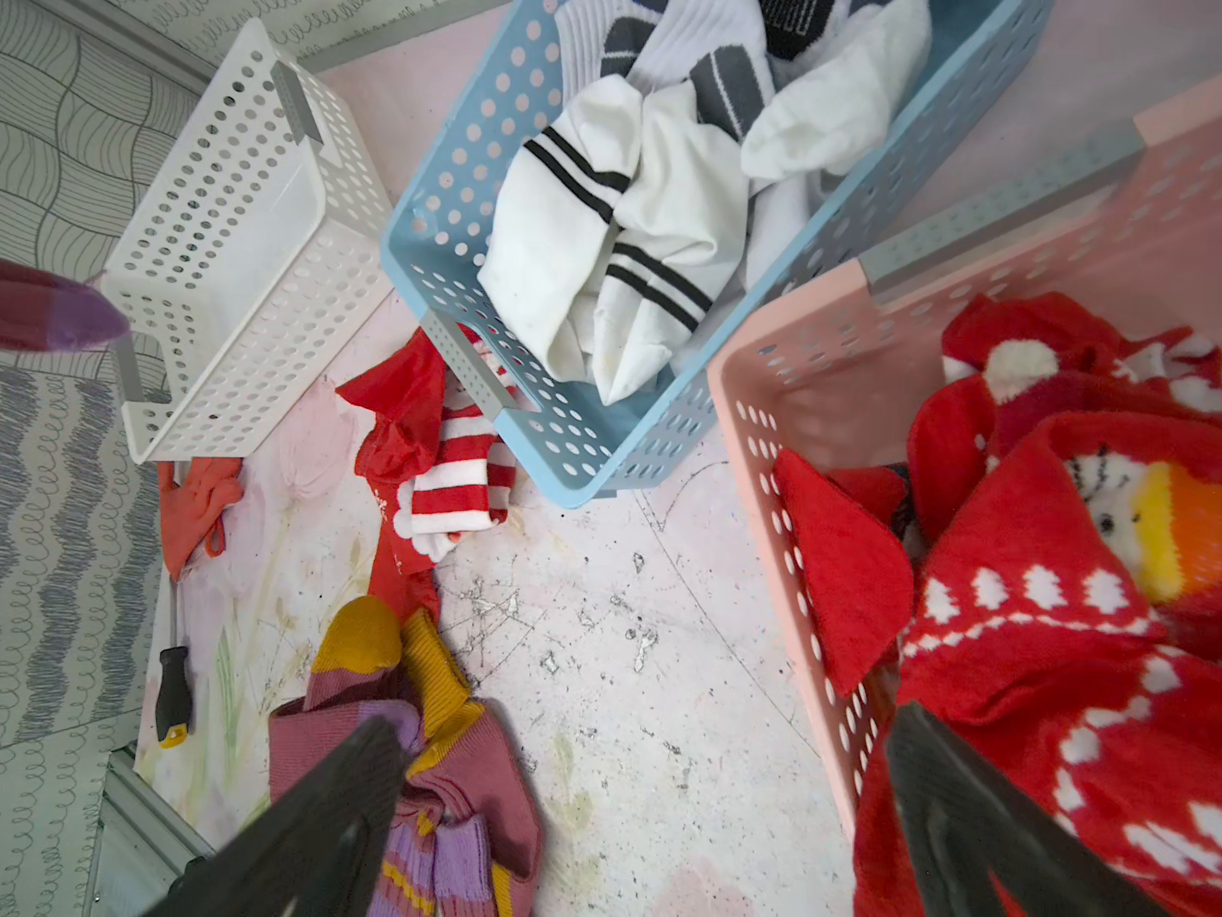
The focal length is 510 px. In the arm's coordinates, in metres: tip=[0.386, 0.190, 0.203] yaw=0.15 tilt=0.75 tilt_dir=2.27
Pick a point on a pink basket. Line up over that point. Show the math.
Pink basket: pixel (1207, 218)
Going straight down, the gripper lands at: (801, 611)
Offset right in the picture ≈ 0.160 m
Offset up in the picture ≈ 0.150 m
Picture right, in the arm's axes = (cos(yaw), sin(yaw)) = (cos(0.15), sin(0.15)) = (0.989, 0.149)
Picture up, in the arm's axes = (-sin(yaw), cos(yaw)) = (-0.149, 0.989)
Move = offset right × picture right + offset up × picture up = 0.160 × (0.989, 0.149) + 0.150 × (-0.149, 0.989) = (0.136, 0.172) m
Goal = tip + move = (0.386, 0.190) + (0.136, 0.172) = (0.522, 0.362) m
Distance to move = √(0.136² + 0.172²) = 0.219 m
Lined up already (within 0.02 m)? 0.219 ≥ 0.02, so no
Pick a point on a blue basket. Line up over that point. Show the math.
Blue basket: pixel (591, 450)
Going straight down, the gripper lands at: (801, 611)
Offset right in the picture ≈ -0.100 m
Offset up in the picture ≈ 0.078 m
Picture right, in the arm's axes = (cos(yaw), sin(yaw)) = (cos(0.15), sin(0.15)) = (0.989, 0.149)
Picture up, in the arm's axes = (-sin(yaw), cos(yaw)) = (-0.149, 0.989)
Move = offset right × picture right + offset up × picture up = -0.100 × (0.989, 0.149) + 0.078 × (-0.149, 0.989) = (-0.111, 0.062) m
Goal = tip + move = (0.386, 0.190) + (-0.111, 0.062) = (0.275, 0.252) m
Distance to move = √((-0.111)² + 0.062²) = 0.127 m
Lined up already (within 0.02 m)? 0.127 ≥ 0.02, so no
